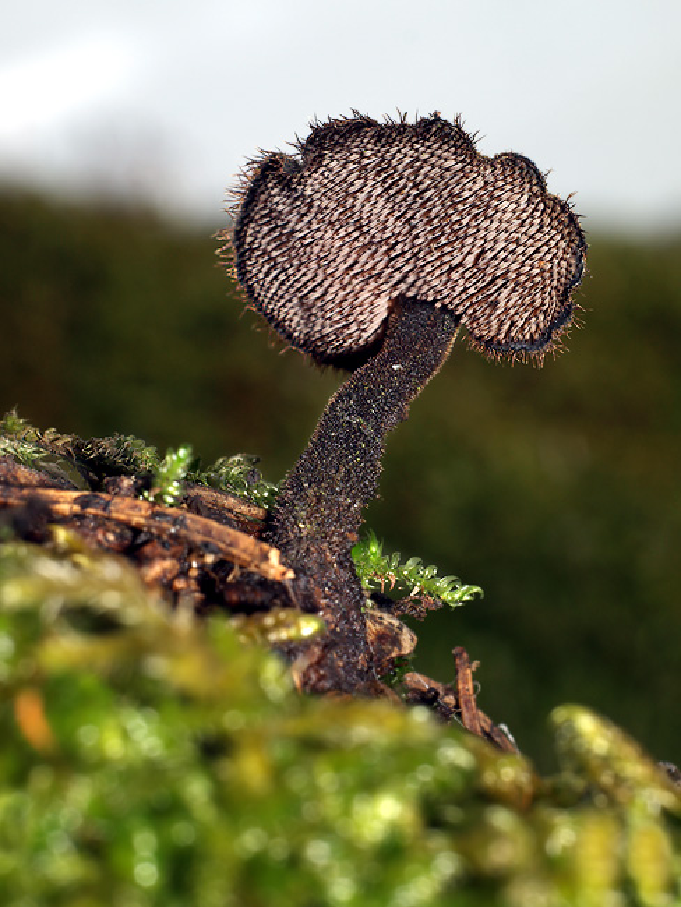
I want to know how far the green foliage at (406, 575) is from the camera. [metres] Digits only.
0.044
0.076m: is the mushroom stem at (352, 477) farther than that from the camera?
No
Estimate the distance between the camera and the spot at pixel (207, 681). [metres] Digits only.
0.024
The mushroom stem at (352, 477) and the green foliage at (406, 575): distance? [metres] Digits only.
0.006
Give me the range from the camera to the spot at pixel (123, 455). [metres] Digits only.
0.043
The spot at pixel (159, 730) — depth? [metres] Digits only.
0.024
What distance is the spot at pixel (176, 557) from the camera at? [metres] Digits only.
0.034
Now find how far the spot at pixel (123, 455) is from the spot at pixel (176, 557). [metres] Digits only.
0.011
